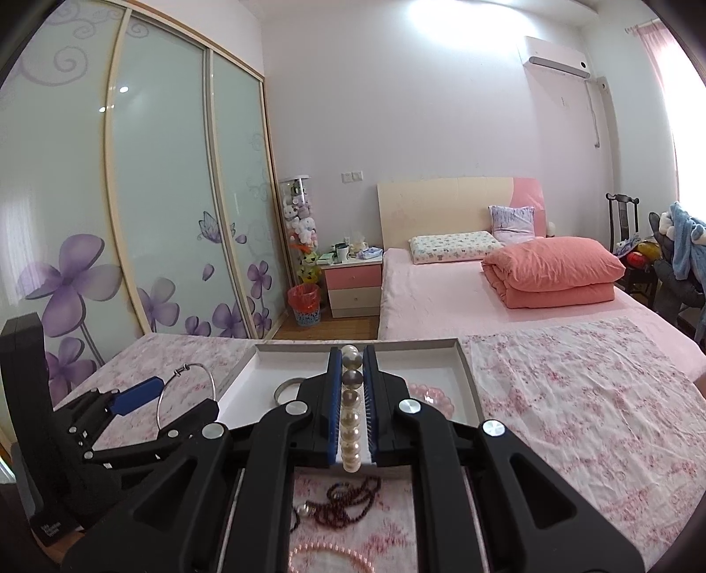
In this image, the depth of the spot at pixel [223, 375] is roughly 40.4 cm.
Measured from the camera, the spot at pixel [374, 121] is 197.1 cm away.
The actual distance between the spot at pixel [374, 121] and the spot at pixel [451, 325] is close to 180.1 cm.
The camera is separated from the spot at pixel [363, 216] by 226.2 cm.
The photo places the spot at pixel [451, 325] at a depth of 105.2 cm.
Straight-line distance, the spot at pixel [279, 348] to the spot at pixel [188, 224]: 118.2 cm.
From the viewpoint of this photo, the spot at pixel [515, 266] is 102.5 cm away.
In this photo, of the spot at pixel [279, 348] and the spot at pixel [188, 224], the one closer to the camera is the spot at pixel [279, 348].
